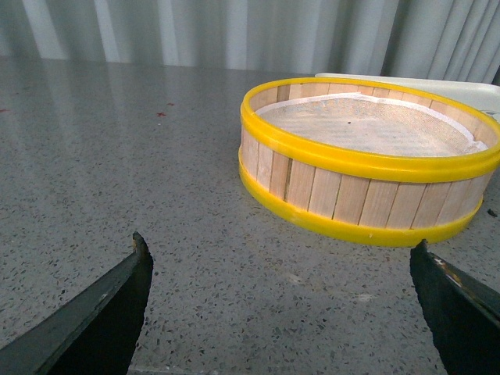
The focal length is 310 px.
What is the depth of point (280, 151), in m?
0.216
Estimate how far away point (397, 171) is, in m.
0.188
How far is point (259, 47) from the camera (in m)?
0.707
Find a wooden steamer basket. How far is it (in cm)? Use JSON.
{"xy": [362, 197], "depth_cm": 20.2}
